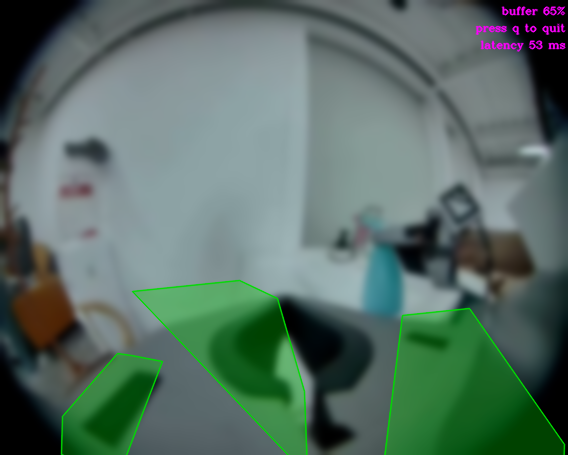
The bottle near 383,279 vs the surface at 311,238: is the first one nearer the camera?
yes
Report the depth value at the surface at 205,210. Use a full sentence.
As far as I can tell, the surface at 205,210 is 19.7 in from the camera.
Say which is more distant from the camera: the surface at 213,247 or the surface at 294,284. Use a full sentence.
Between the surface at 213,247 and the surface at 294,284, the one lying at greater depth is the surface at 213,247.
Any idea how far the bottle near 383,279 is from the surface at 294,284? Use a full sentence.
The direct distance between the bottle near 383,279 and the surface at 294,284 works out to 11.1 in.
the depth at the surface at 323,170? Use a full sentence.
The estimated depth of the surface at 323,170 from the camera is 28.6 in.
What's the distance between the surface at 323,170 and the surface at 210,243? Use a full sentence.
The estimated distance from the surface at 210,243 to the surface at 323,170 is 27.6 in.
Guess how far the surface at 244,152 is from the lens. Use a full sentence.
The surface at 244,152 has a depth from the camera of 19.4 in.
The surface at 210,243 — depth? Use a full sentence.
Relative to the camera, the surface at 210,243 sits at a depth of 20.7 in.
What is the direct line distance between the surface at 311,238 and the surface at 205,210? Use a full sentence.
The surface at 311,238 and the surface at 205,210 are 22.3 in apart.
